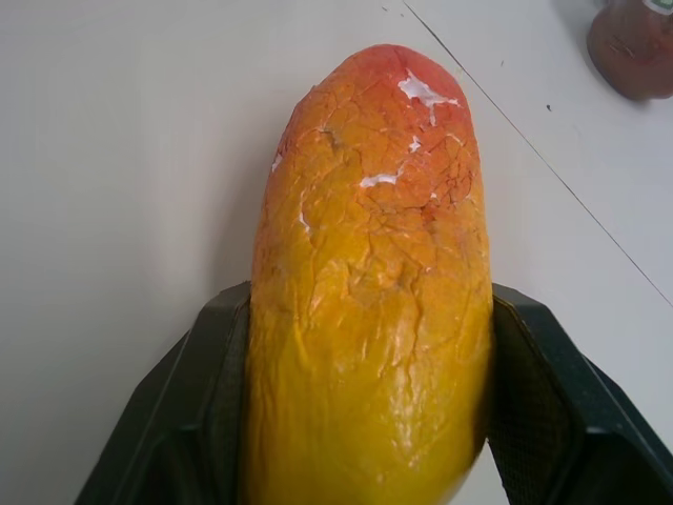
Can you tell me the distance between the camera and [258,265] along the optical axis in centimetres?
7.4

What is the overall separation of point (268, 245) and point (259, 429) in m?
0.030

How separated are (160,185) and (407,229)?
0.227 ft

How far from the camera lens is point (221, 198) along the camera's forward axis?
11.1cm

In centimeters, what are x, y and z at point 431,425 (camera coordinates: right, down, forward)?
(1.5, 2.6, 6.1)

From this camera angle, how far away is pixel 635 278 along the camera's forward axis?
18.0 cm

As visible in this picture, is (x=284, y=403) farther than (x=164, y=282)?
No

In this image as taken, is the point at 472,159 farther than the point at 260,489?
Yes

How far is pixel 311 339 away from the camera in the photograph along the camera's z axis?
0.062 meters

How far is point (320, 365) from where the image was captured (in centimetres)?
6.1

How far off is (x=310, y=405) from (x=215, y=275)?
5.5 cm

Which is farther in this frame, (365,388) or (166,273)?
(166,273)

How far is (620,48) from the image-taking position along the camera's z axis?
221 mm

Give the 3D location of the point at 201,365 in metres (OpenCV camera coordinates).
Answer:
(-0.019, 0.017, 0.061)

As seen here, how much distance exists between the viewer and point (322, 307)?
0.064 metres

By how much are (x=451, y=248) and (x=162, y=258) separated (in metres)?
0.071

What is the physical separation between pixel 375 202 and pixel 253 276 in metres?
0.026

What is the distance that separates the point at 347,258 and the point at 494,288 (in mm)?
36

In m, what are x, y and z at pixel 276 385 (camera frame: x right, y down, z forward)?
(-0.008, 0.020, 0.063)

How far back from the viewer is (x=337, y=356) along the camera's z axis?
0.200 feet

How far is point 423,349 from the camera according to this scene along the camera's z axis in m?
0.063
